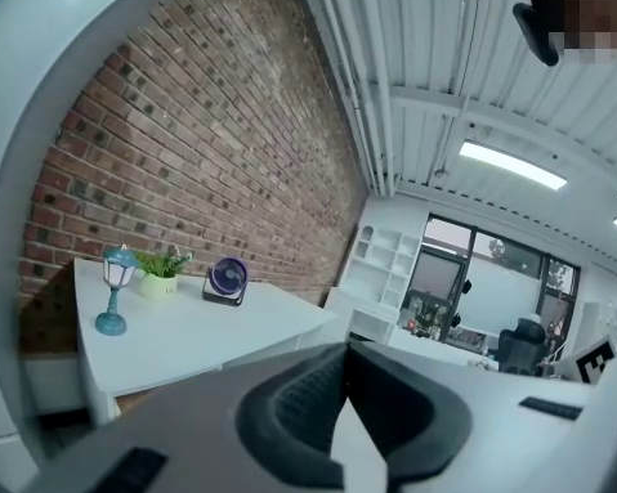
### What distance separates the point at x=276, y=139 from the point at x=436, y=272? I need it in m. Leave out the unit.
3.20

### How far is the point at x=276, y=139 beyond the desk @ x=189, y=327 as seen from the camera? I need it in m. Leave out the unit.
0.64

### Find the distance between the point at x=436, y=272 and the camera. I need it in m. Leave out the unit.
2.91

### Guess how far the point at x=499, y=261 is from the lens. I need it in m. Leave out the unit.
2.46

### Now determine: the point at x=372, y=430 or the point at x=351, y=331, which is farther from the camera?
point at x=351, y=331

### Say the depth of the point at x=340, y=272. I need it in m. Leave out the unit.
3.14

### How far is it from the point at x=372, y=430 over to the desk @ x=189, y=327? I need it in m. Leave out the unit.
0.59

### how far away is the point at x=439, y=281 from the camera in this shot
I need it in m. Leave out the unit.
2.85

